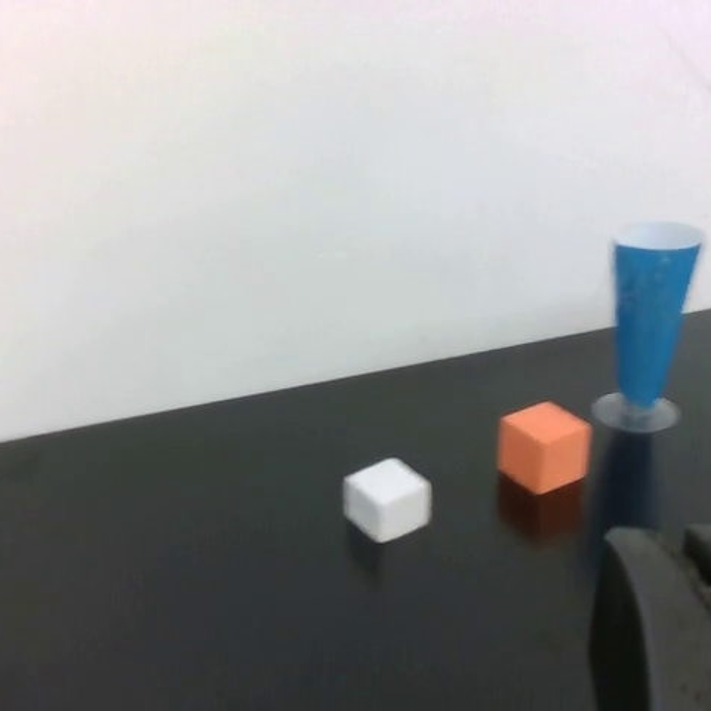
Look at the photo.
**Question:** Could you tell me the width of the orange block at (541, 440)?
**Answer:** 5.3 centimetres.

**Question:** Jaw opening for the white cube at (387, 499)?
**Answer:** 5.3 centimetres.

